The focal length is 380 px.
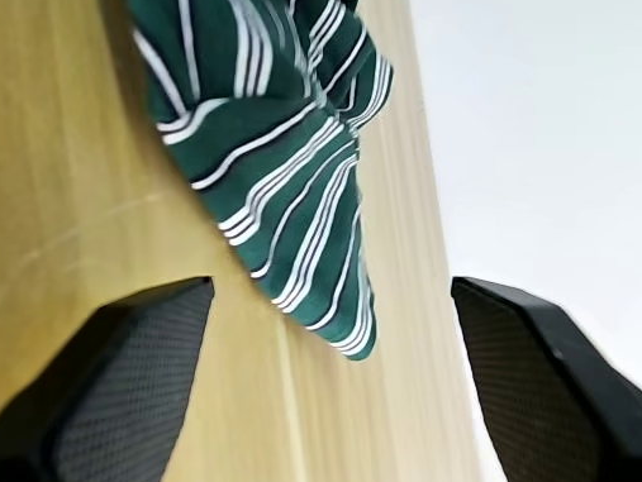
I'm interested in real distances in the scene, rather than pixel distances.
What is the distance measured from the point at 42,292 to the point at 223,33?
91 mm

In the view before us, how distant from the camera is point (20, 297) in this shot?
87 millimetres

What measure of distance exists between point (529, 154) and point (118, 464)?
625mm

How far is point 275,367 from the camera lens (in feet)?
0.577

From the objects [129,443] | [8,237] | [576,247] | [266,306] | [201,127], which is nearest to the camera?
[129,443]

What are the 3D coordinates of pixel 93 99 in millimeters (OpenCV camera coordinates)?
(-67, -42, 111)

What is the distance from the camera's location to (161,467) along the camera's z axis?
2.75 inches

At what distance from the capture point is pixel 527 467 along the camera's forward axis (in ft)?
0.221

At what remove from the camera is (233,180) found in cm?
13.2

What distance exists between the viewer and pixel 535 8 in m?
0.541

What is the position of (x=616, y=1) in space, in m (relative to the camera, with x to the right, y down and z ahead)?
(0.365, -0.296, 0.509)

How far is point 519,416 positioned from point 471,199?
0.574 meters

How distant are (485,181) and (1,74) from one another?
1.961ft

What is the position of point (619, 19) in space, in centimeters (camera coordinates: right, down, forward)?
(36.9, -27.4, 51.0)

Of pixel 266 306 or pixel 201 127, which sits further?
pixel 266 306

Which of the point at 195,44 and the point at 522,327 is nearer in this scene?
the point at 522,327

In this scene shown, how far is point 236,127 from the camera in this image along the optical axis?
0.421 ft

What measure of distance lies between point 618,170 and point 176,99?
0.601 metres

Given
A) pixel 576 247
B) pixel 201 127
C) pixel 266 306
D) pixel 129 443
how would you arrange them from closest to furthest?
pixel 129 443
pixel 201 127
pixel 266 306
pixel 576 247

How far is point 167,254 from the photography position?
0.127 m

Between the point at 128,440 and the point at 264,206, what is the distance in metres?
0.100

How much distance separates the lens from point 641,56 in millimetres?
508

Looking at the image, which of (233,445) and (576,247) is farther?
(576,247)
